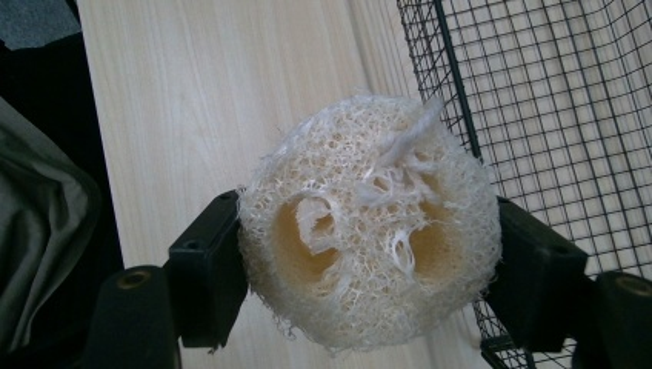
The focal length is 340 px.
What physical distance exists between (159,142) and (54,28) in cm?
92.5

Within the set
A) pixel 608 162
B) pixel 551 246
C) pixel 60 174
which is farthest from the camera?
pixel 60 174

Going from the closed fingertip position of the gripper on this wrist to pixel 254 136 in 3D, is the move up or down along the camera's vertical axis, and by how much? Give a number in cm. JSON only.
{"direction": "up", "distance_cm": 4.3}

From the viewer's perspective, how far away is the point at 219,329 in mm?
70

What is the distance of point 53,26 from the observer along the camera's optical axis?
0.871m

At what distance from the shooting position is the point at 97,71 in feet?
0.866

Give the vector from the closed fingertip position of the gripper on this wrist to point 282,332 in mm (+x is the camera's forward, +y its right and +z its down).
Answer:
(126, -40, 100)

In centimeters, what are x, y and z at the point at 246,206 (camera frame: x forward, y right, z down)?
(7.4, -1.7, 0.5)

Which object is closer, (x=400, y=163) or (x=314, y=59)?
(x=400, y=163)

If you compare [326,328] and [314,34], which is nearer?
[326,328]

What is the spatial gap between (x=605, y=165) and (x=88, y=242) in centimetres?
47.7

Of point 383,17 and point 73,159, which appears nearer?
point 383,17

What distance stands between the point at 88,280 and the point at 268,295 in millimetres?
367

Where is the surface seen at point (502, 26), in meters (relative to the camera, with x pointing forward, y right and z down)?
(0.248, 0.132, -0.118)

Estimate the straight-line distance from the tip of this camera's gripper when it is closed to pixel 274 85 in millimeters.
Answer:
172

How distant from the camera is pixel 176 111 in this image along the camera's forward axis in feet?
0.846

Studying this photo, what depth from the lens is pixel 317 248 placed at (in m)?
0.070

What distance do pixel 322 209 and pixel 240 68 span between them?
0.221 metres

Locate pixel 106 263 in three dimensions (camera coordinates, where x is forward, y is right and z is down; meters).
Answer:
(0.353, -0.233, 0.085)

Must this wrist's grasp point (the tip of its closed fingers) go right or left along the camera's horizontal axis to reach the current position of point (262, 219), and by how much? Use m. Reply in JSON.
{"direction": "left", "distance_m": 0.022}

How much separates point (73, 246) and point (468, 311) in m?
0.380

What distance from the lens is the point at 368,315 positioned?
0.224 ft

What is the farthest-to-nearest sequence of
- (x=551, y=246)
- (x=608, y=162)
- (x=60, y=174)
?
(x=60, y=174), (x=608, y=162), (x=551, y=246)

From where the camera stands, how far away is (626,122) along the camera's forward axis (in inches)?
9.39

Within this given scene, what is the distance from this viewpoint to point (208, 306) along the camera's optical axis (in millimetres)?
69

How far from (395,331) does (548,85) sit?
252 mm

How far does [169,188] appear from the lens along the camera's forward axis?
9.99 inches
